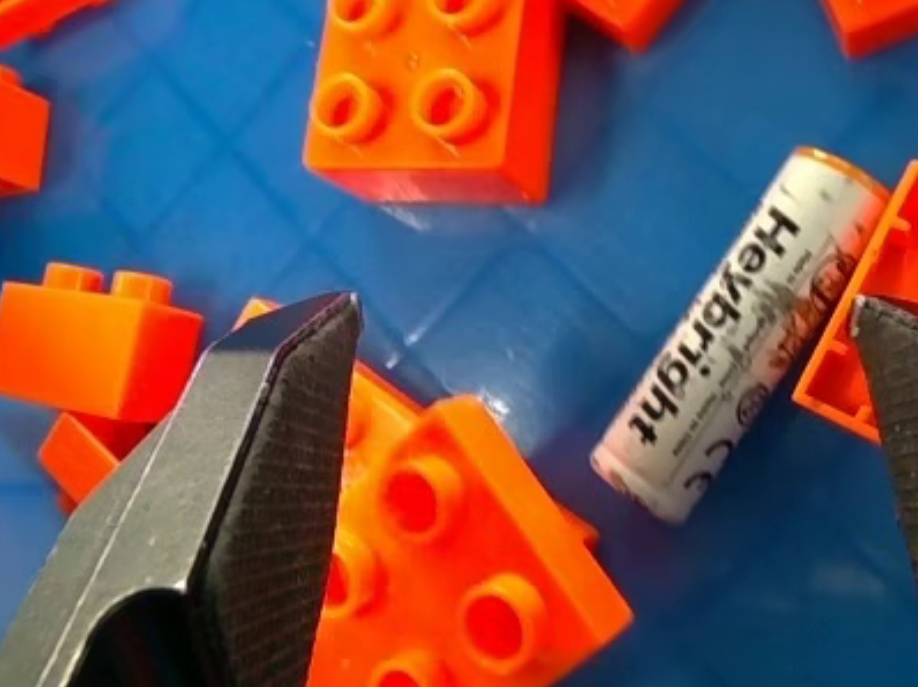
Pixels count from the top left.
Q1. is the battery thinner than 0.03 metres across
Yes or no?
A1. yes

